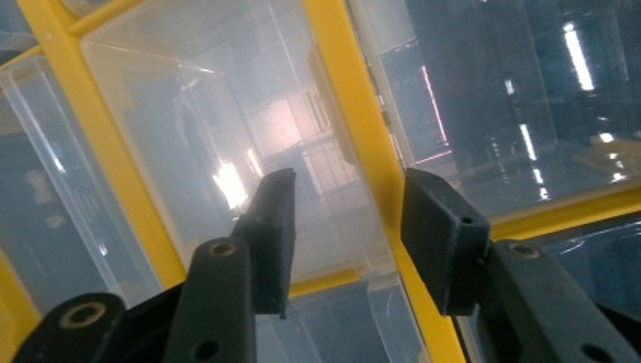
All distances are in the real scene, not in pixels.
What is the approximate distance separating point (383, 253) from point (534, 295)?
0.065 meters

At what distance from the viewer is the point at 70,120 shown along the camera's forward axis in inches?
4.84

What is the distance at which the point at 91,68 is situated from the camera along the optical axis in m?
0.120

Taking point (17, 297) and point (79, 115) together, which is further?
point (17, 297)

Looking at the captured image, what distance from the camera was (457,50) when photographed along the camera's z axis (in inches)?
6.70

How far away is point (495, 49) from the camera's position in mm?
167

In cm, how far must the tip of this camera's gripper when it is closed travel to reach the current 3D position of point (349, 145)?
1.8

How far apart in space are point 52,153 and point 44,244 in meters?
0.055

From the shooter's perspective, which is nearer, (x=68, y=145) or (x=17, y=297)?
(x=68, y=145)

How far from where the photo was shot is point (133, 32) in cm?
12.7

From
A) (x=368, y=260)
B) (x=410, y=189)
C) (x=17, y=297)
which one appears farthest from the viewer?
(x=17, y=297)

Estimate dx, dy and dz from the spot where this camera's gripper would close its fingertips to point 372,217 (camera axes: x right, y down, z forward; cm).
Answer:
(1.0, 0.6, 0.6)

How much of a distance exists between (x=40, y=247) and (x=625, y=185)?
23.7 cm

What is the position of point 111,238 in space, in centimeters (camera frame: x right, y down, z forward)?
(-8.4, 2.3, 13.1)

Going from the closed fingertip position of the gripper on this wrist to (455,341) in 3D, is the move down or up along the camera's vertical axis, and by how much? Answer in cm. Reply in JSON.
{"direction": "down", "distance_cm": 5.3}

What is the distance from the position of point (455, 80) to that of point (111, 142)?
0.164 meters

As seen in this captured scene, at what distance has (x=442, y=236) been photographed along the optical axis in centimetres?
7.5

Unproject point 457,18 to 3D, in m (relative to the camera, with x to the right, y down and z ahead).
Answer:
(0.070, -0.083, 0.166)

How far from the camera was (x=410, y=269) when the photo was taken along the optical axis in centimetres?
11.6

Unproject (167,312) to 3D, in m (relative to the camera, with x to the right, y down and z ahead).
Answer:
(-0.031, 0.027, 0.067)

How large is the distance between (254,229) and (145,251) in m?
0.082

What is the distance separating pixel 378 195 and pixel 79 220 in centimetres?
11.5

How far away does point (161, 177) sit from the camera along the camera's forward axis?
5.23 inches

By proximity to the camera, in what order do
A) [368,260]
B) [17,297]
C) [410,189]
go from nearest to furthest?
[410,189]
[368,260]
[17,297]

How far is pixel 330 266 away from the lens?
0.127 metres

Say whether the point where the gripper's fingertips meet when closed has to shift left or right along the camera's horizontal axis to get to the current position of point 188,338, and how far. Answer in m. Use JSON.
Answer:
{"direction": "left", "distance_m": 0.028}
